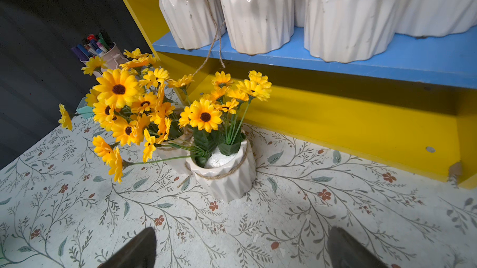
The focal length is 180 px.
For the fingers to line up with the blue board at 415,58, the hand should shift 16 centimeters to the right.
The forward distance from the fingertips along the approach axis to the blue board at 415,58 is 12 centimeters.
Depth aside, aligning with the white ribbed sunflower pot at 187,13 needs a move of 8 centimeters to the left and 12 centimeters up.
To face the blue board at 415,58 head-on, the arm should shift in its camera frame up.
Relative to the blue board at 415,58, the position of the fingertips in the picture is lower.
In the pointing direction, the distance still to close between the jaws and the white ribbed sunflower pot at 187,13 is 23 centimeters.
